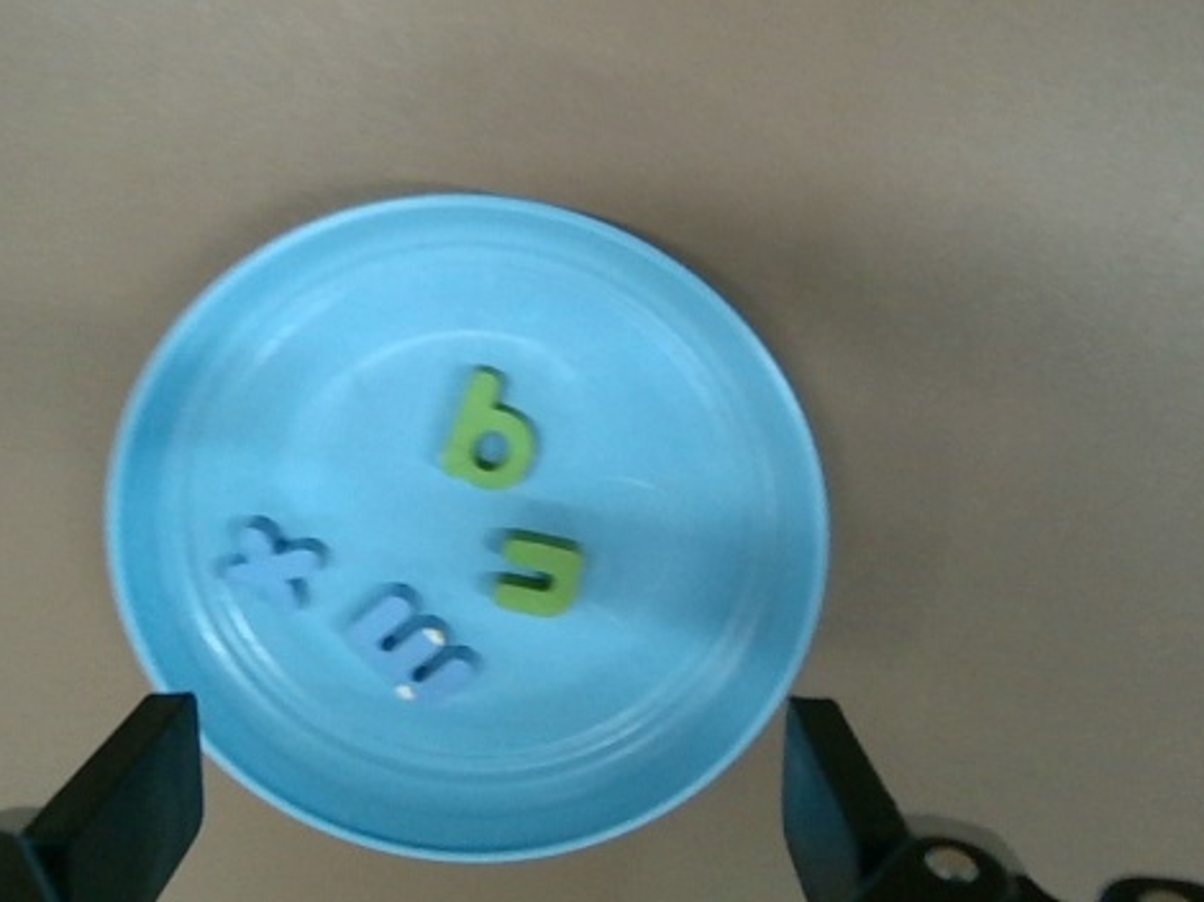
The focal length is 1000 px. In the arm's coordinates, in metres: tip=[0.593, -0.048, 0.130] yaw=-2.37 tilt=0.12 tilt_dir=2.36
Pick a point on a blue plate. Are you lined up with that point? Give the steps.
Blue plate: at (470, 531)
Where the gripper would land: (517, 493)
Gap right in the picture ≈ -0.015 m
Gap up in the picture ≈ -0.012 m
Picture right, in the arm's axes = (cos(yaw), sin(yaw)) = (cos(-2.37), sin(-2.37)) = (-0.717, -0.697)
Picture up, in the arm's axes = (-sin(yaw), cos(yaw)) = (0.697, -0.717)
Move = gap right × picture right + gap up × picture up = -0.015 × (-0.717, -0.697) + (-0.012) × (0.697, -0.717) = (0.002, 0.019) m
Target = tip + move = (0.593, -0.048) + (0.002, 0.019) = (0.595, -0.029) m
Distance to move = √(0.002² + 0.019²) = 0.019 m
Lined up (within 0.02 m)? 0.019 < 0.02, so yes
